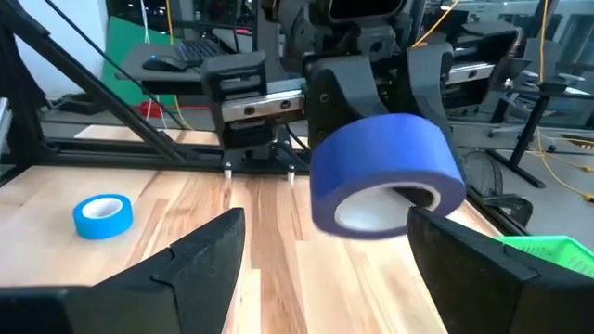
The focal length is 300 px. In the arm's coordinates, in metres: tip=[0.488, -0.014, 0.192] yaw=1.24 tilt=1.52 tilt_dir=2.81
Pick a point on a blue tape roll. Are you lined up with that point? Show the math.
Blue tape roll: at (384, 154)
Spot straight below the gripper: (331, 217)
Gap right in the picture ~ 0.015 m
Gap up in the picture ~ 0.002 m
Picture right, in the arm's axes = (cos(yaw), sin(yaw)) = (cos(1.24), sin(1.24)) = (0.325, 0.946)
Picture up, in the arm's axes = (-sin(yaw), cos(yaw)) = (-0.946, 0.325)
Move = gap right * picture right + gap up * picture up = 0.015 * (0.325, 0.946) + 0.002 * (-0.946, 0.325) = (0.003, 0.015) m
New position = tip + move = (0.488, -0.014) + (0.003, 0.015) = (0.491, 0.001) m
Length of the move = sqrt(0.003**2 + 0.015**2) = 0.015 m
Lined up (within 0.02 m)? 0.015 < 0.02, so yes
